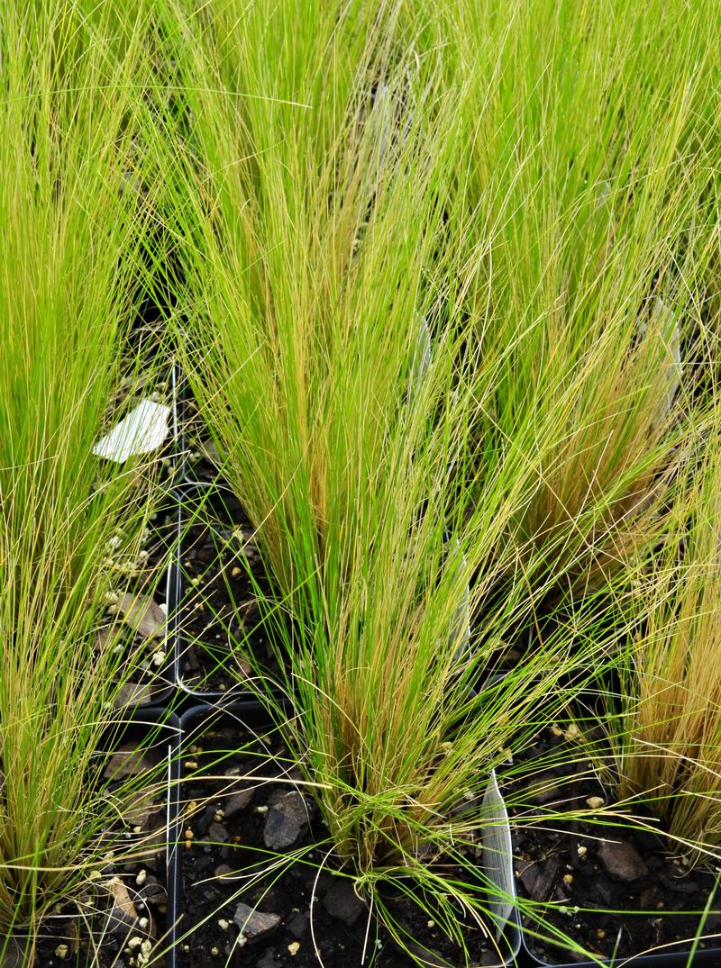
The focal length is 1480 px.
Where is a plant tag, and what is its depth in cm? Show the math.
Location: (498, 854)
Endpoints: (492, 771), (502, 931)
Size in pixels = √((502 − 492)² + (931 − 771)²) = 160 px
Actual size ≈ 6.7 cm
Depth = focal length × actual size ÷ size in pixels = 1480 × 6.7 ÷ 160 = 62.0 cm
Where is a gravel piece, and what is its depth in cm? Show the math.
Location: (285, 821)
Endpoints: (271, 849), (298, 792)
Size in pixels = √((298 − 271)² + (849 − 792)²) = 63 px
Actual size ≈ 2.7 cm
Depth = focal length × actual size ÷ size in pixels = 1480 × 2.7 ÷ 63 = 63.4 cm
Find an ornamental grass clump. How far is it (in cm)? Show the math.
Location: (356, 438)
Endpoints: (281, 11), (464, 959)
Size in pixels = √((464 − 281)² + (959 − 11)²) = 966 px
Actual size ≈ 43.9 cm
Depth = focal length × actual size ÷ size in pixels = 1480 × 43.9 ÷ 966 = 67.3 cm
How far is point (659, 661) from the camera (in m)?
0.639
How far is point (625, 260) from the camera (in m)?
0.731
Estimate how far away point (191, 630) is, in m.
0.705
